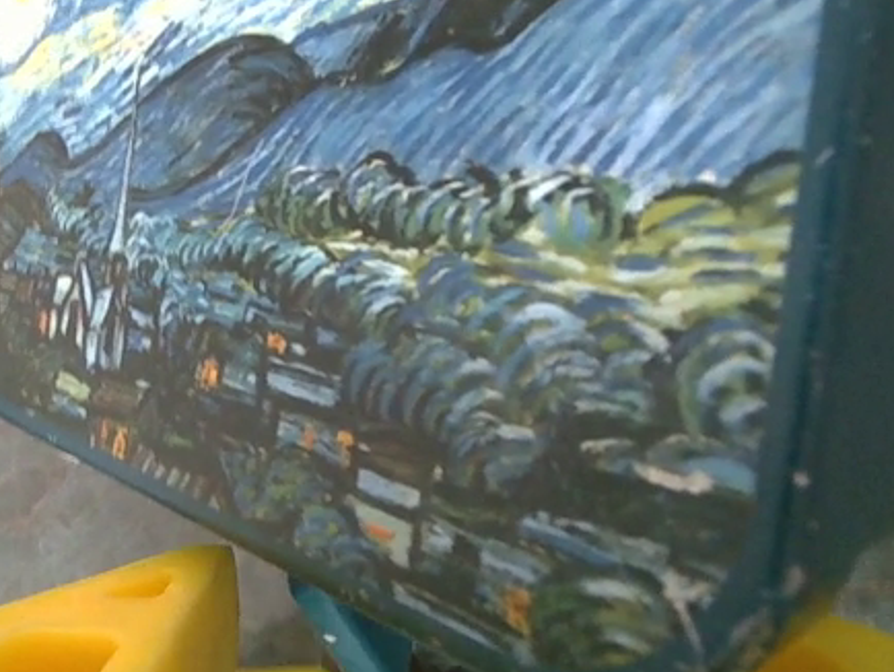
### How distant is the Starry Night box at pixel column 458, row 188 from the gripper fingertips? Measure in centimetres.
5.4 cm

